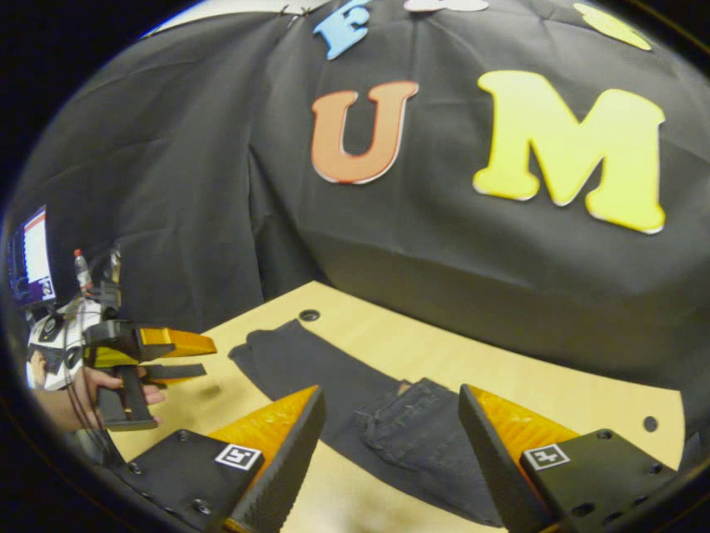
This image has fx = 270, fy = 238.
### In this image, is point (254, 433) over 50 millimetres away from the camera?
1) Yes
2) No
1

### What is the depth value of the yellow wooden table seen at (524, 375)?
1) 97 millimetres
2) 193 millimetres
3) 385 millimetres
3

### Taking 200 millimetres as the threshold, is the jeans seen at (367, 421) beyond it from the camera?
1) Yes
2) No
1

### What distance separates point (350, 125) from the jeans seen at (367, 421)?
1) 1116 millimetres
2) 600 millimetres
2

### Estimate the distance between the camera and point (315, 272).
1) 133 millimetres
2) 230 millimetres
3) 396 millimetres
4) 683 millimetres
4

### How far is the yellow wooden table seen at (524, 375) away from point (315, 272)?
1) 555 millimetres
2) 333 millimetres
1

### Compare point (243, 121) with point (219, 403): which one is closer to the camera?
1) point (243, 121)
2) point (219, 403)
2

